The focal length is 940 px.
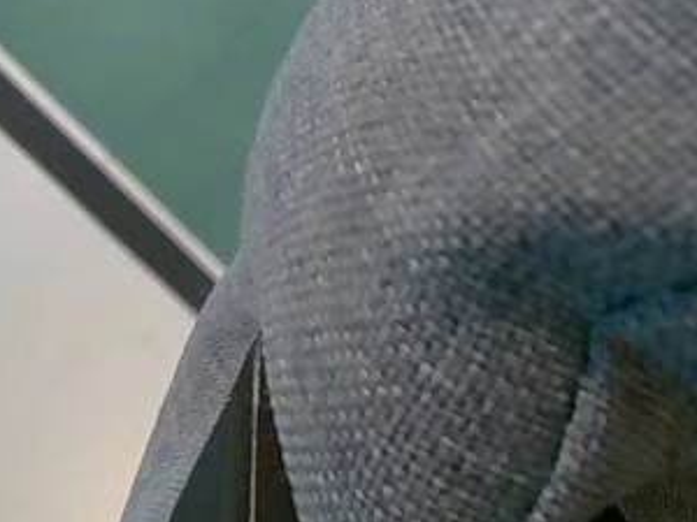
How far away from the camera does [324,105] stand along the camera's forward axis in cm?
7.3

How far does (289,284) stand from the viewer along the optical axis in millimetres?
72

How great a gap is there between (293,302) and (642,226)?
1.03 inches

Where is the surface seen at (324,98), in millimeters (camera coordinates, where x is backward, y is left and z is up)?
(-74, 2, 13)

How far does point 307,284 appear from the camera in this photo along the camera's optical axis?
7.0cm

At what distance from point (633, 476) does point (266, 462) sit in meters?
0.026

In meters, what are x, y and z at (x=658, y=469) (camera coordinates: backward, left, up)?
(-0.065, -0.021, -0.014)

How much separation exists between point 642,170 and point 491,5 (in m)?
0.016

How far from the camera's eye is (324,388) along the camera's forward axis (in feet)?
0.219

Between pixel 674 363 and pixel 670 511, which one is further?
pixel 670 511

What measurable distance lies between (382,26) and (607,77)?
20 millimetres

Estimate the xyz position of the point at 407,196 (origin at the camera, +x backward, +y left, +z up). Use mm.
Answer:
(-64, -4, 4)

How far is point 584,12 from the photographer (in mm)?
60

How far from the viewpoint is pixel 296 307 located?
71 millimetres

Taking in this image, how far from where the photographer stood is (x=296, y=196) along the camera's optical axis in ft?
0.241

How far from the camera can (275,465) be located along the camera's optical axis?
0.233ft

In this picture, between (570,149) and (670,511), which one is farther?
(670,511)

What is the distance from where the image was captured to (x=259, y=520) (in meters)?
0.068
